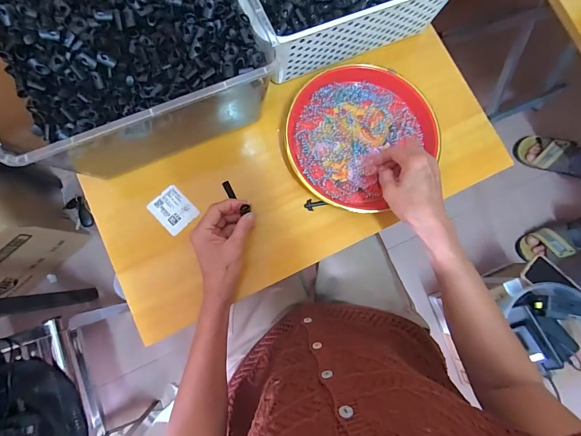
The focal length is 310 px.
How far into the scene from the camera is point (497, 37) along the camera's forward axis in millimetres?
971

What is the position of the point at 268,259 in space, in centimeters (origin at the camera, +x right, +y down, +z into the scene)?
(-3.2, 6.0, 44.6)

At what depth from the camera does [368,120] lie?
467 millimetres

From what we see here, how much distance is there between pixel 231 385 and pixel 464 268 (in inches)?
13.32

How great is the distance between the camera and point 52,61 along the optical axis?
353mm

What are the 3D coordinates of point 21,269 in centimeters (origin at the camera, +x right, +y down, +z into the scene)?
(-71.3, 13.6, 81.8)

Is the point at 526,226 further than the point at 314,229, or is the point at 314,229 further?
the point at 526,226

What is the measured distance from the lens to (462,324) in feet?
1.174

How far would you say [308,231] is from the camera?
444mm

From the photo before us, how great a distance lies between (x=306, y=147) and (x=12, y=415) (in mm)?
691

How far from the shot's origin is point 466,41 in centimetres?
106.5

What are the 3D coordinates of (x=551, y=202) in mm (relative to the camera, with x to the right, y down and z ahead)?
(863, -50, 1020)

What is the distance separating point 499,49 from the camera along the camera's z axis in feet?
3.207

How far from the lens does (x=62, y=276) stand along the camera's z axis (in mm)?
929

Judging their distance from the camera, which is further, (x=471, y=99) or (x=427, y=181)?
(x=471, y=99)

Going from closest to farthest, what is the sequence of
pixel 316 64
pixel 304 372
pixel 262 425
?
1. pixel 262 425
2. pixel 304 372
3. pixel 316 64

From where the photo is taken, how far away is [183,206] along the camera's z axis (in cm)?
43.8

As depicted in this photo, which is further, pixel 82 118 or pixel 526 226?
pixel 526 226

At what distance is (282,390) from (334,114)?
372mm

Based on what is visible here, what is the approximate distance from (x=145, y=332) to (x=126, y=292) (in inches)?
2.36

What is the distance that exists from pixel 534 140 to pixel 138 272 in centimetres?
122.2

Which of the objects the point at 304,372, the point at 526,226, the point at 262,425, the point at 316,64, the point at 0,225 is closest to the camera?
the point at 262,425

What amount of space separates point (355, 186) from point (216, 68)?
0.240 meters
